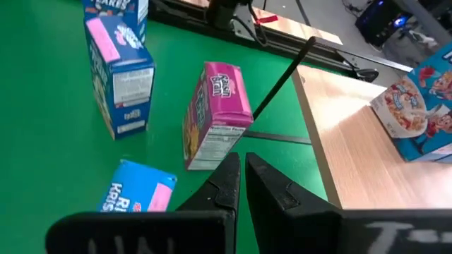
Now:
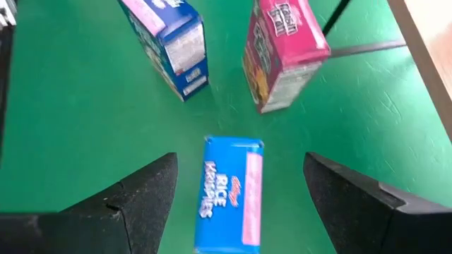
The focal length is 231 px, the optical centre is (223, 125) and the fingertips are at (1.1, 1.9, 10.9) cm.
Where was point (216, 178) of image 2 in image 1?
[118, 199]
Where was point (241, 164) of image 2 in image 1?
[148, 191]
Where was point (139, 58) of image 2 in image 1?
[85, 90]
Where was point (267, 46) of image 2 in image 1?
[204, 104]
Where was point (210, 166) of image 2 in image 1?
[115, 187]
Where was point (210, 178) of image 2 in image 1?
[111, 198]
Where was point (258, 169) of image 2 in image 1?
[164, 202]
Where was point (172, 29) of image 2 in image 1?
[125, 63]
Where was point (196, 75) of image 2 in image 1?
[135, 116]
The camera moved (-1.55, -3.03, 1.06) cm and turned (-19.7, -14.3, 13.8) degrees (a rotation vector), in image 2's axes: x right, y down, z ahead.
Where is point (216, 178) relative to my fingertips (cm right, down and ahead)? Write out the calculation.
Same point in image 1: (118, 199)
Lens distortion: small
Without the rotation = (118, 199) rotated by (19.7, 14.3, -13.8) degrees = (194, 129)
Parallax in y = 129 - 178 = -49 px
Pixels from centre = 129 - 125 = 4 px
Depth = (focal length * move down - pixels from centre * move ahead) / parallax = (231 * (-3.03) - 4 * 1.06) / (-49) = (-699.93 - 4.24) / (-49) = -704.17 / (-49) = 14.4 cm
Right of the camera = (x - centre x) * depth / focal length = (216 - 223) * 14.4 / 231 = -0.4 cm
Down from the camera = (y - centre y) * depth / focal length = (178 - 125) * 14.4 / 231 = 3.3 cm
Offset = (right, down, depth) - fingertips = (-0.4, 3.3, 14.4) - (1.1, 1.9, 10.9) = (-1.5, 1.4, 3.5) cm
Between the fingers? no
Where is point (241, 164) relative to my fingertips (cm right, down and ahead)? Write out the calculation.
Same point in image 1: (148, 191)
Lens distortion: small
Without the rotation = (148, 191) rotated by (19.7, 14.3, -13.8) degrees = (217, 117)
Parallax in y = 117 - 164 = -47 px
Pixels from centre = 117 - 125 = -8 px
Depth = (focal length * move down - pixels from centre * move ahead) / parallax = (231 * (-3.03) - (-8) * 1.06) / (-47) = (-699.93 - (-8.48)) / (-47) = -691.45 / (-47) = 14.7 cm
Right of the camera = (x - centre x) * depth / focal length = (241 - 223) * 14.7 / 231 = 1.1 cm
Down from the camera = (y - centre y) * depth / focal length = (164 - 125) * 14.7 / 231 = 2.5 cm
Offset = (right, down, depth) - fingertips = (1.1, 2.5, 14.7) - (1.1, 1.9, 10.9) = (0.0, 0.6, 3.8) cm
Between the fingers? no
